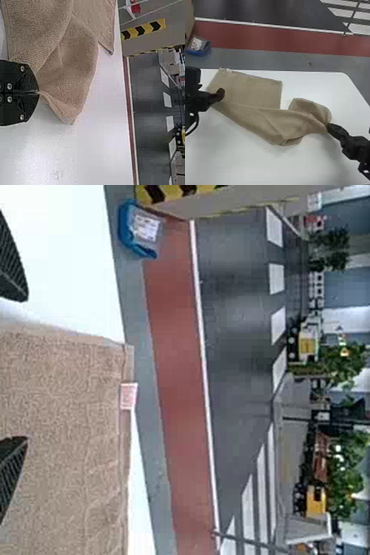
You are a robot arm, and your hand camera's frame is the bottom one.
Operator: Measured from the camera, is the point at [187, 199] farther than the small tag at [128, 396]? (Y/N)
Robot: Y
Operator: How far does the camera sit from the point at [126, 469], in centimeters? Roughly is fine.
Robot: about 35 centimeters
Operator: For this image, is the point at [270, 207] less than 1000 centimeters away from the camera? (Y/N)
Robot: Y
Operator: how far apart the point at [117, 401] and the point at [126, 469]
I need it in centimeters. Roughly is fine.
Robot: about 8 centimeters
